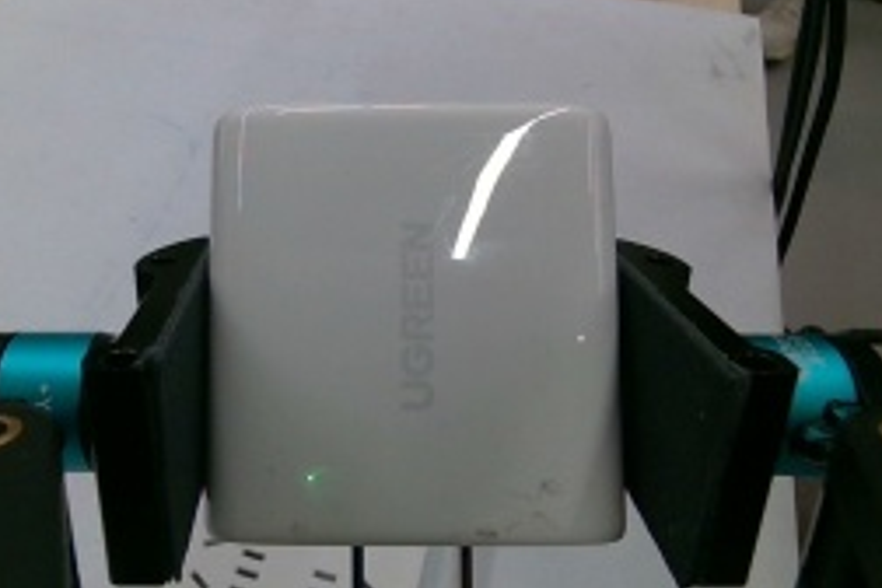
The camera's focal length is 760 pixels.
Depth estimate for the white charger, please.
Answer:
8.2 cm
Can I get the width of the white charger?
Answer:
4.4 cm
